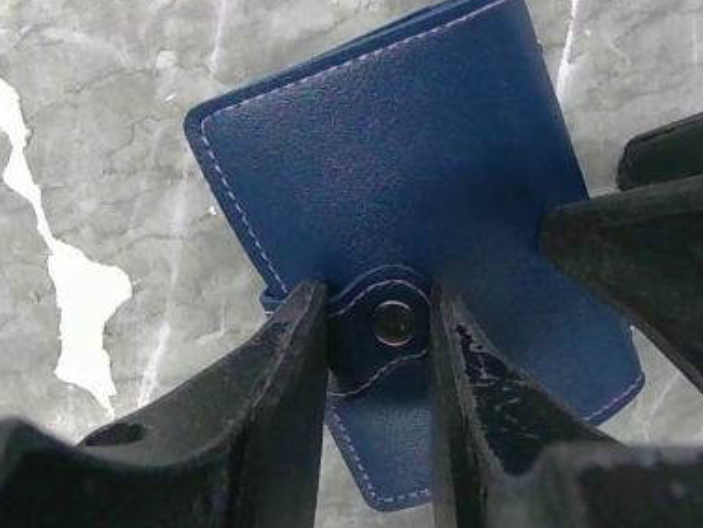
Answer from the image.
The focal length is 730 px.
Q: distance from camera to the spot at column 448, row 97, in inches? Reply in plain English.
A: Relative to the camera, the spot at column 448, row 97 sits at a depth of 5.6 in.
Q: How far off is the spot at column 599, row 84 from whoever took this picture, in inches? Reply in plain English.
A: From the viewpoint of this photo, the spot at column 599, row 84 is 6.6 in away.
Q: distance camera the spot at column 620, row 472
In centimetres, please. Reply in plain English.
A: Relative to the camera, the spot at column 620, row 472 sits at a depth of 3.3 cm.
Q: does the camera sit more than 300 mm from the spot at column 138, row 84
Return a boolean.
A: false
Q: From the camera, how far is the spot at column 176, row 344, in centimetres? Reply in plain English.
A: The spot at column 176, row 344 has a depth from the camera of 17.0 cm.
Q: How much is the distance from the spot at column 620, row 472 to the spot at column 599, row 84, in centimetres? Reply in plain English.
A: The vector from the spot at column 620, row 472 to the spot at column 599, row 84 has a length of 15.3 cm.
